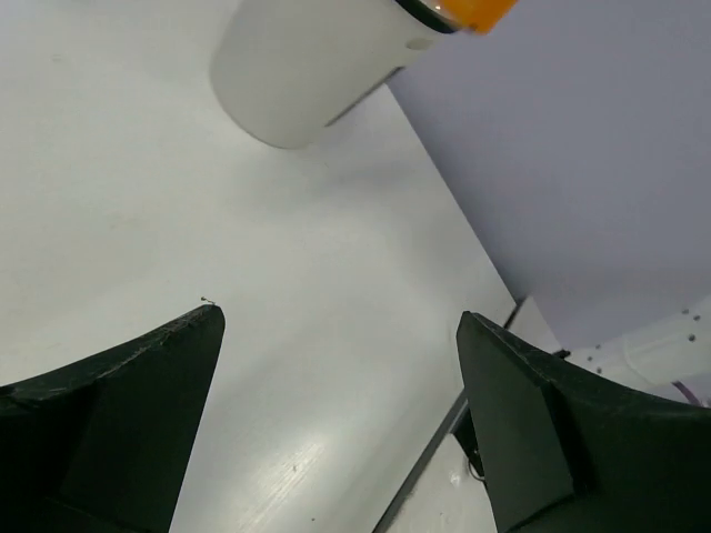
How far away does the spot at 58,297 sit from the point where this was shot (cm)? 33.3 cm
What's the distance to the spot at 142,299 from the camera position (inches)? 14.7 in
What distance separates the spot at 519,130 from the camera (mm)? 732 mm
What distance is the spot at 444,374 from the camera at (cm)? 60.7 cm
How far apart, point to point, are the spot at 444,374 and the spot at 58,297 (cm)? 46.4 cm
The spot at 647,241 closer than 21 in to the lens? Nope
